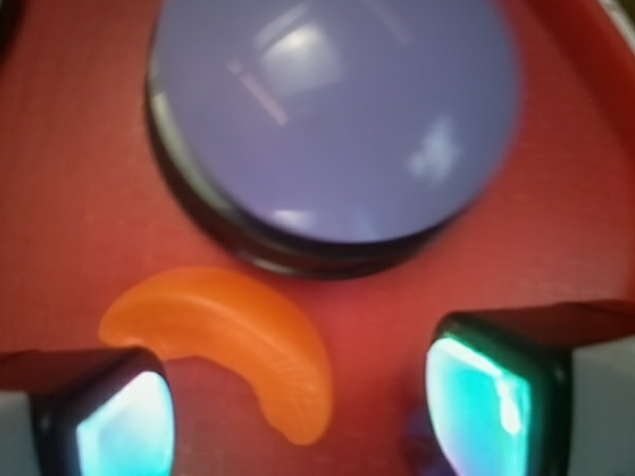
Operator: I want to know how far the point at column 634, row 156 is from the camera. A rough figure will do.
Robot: Its depth is about 108 mm.
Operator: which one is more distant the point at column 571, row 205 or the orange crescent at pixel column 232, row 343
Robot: The point at column 571, row 205 is more distant.
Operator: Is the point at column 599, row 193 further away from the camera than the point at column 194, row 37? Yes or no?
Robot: Yes.
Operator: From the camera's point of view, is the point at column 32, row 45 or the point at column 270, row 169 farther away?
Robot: The point at column 32, row 45 is farther.
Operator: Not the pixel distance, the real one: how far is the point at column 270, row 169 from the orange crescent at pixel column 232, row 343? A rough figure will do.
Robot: The distance is about 42 mm.
